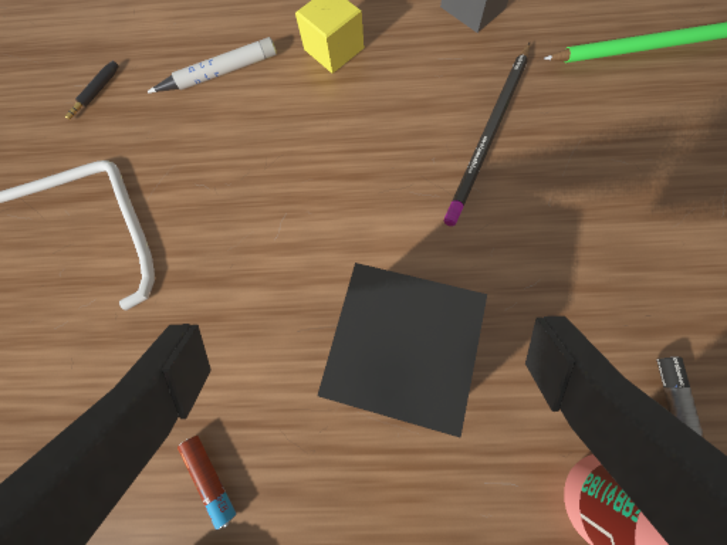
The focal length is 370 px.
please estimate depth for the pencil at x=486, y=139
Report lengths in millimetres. 227 mm
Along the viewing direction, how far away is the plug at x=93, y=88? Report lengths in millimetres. 257 mm
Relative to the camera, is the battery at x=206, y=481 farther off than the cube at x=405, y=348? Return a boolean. true
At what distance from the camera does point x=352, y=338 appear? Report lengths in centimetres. 15.0 cm
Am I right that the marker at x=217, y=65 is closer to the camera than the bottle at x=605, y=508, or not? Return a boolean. false
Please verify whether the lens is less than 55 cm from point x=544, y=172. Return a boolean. true
